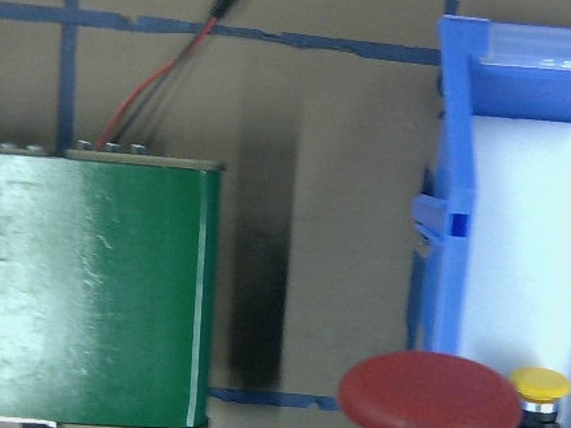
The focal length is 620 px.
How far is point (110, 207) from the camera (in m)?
0.34
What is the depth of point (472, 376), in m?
0.14
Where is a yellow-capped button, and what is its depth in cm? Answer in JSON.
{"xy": [537, 384], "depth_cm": 37.5}
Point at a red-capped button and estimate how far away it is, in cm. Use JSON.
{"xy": [428, 404], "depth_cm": 13.2}
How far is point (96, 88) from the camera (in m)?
0.39
